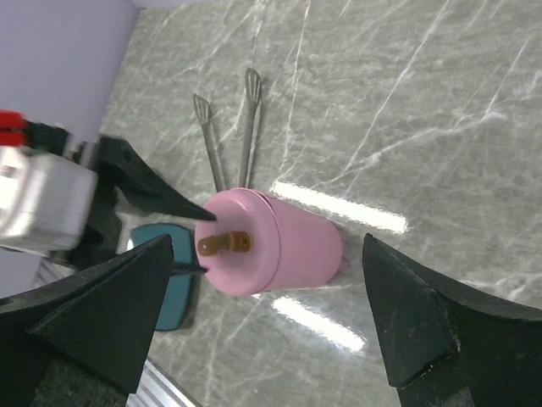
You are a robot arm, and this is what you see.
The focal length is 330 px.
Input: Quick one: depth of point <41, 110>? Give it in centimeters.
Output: Approx. 78.4 cm.
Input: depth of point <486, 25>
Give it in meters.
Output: Approx. 0.401 m.
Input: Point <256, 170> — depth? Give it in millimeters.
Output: Approx. 548 mm.
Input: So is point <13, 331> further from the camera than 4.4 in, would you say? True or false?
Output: False.
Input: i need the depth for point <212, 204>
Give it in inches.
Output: Approx. 13.4 in.
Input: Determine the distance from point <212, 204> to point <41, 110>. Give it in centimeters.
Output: Approx. 69.9 cm.
